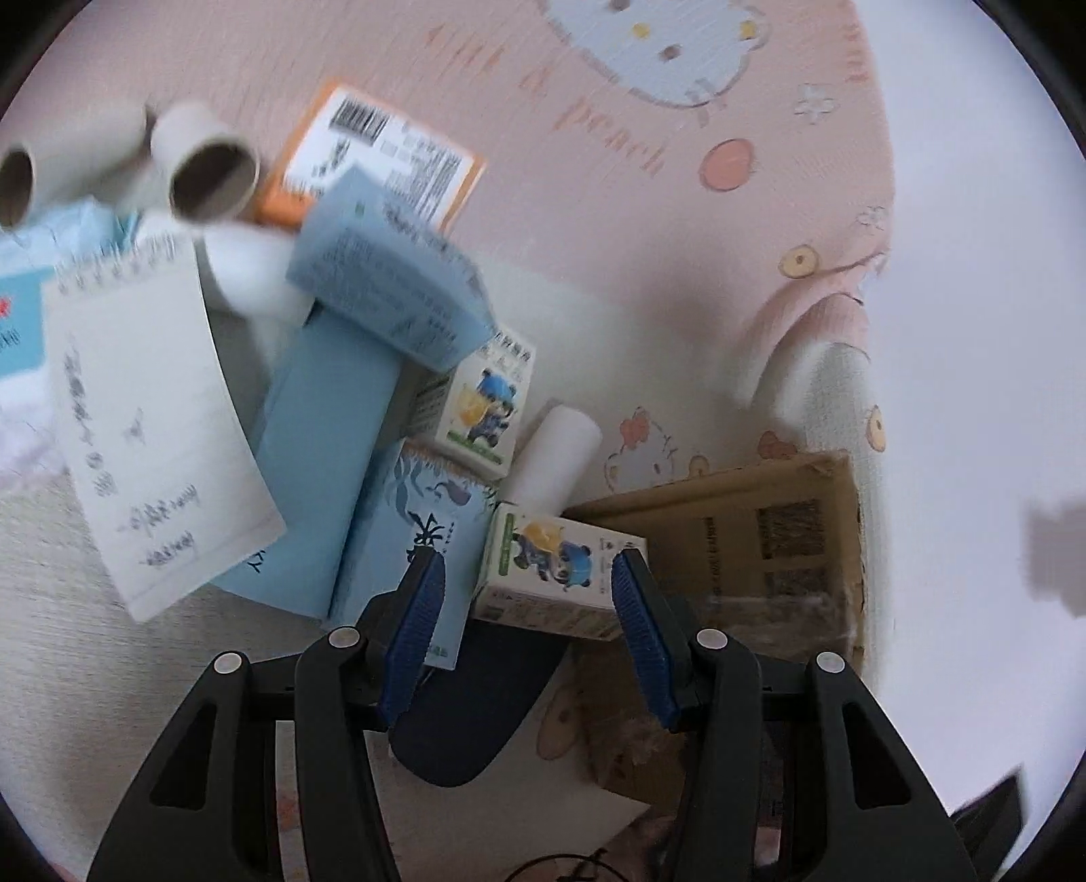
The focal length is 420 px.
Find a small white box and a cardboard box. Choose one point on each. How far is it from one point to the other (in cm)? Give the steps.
Small white box: pixel (544, 577), depth ≈ 19.5 cm
Cardboard box: pixel (759, 546), depth ≈ 19.2 cm
Offset in the image plane ≈ 11.3 cm
Depth offset = 19.5 − 19.2 = 0.3 cm
Distance = √(offset in the image plane² + depth offset²) = √(11.3² + 0.3²) = 11.3 cm
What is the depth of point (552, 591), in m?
0.193
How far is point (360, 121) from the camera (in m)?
0.144
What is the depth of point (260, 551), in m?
0.136
